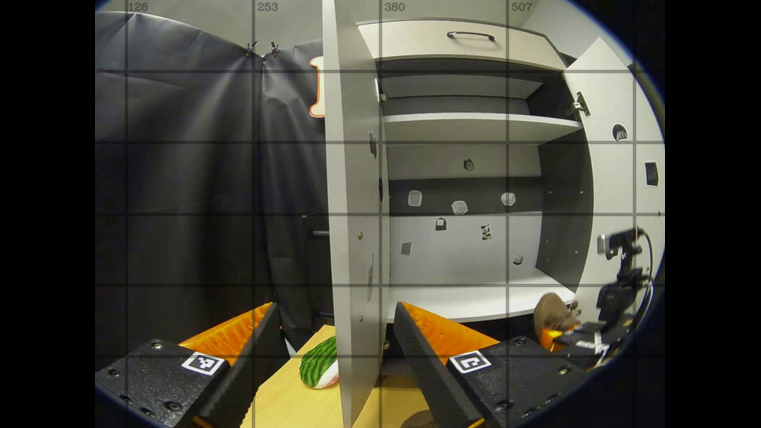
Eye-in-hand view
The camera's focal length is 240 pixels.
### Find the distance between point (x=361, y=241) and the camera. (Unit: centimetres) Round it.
22

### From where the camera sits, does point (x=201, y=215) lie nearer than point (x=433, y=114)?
Nope

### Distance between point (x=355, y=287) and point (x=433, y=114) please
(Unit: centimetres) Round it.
37

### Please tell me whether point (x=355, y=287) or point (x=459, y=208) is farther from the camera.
point (x=459, y=208)

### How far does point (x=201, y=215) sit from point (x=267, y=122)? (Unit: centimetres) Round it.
47

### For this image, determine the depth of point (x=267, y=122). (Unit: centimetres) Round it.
73

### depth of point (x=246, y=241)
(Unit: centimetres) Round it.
68

